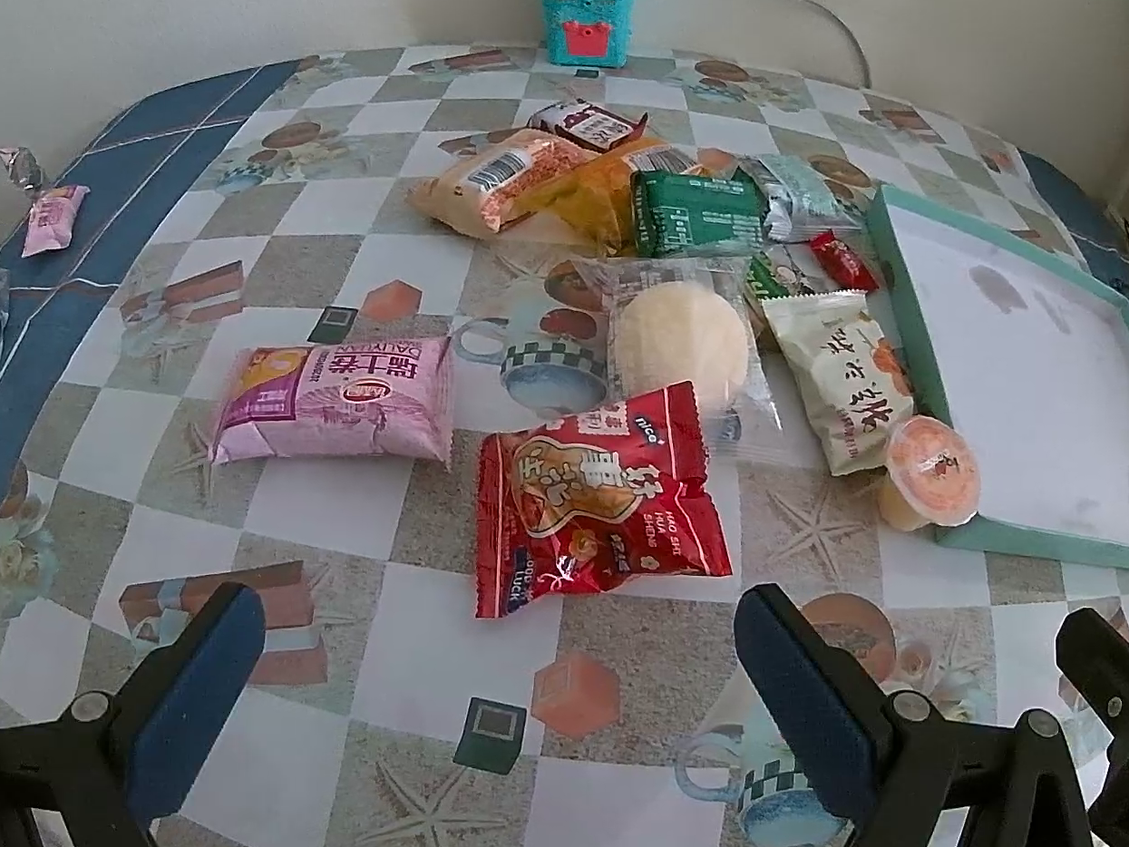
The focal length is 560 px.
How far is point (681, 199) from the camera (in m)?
0.242
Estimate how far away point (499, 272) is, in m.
0.281
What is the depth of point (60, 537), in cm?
21.4
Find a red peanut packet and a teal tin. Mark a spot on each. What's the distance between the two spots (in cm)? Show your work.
Red peanut packet: at (592, 508), depth ≈ 16.9 cm
Teal tin: at (586, 20), depth ≈ 38.0 cm
Offset across the image ≈ 37.7 cm
Depth offset = 38.0 - 16.9 = 21.1 cm
Distance = √(offset across the image² + depth offset²) = √(37.7² + 21.1²) = 43.2 cm
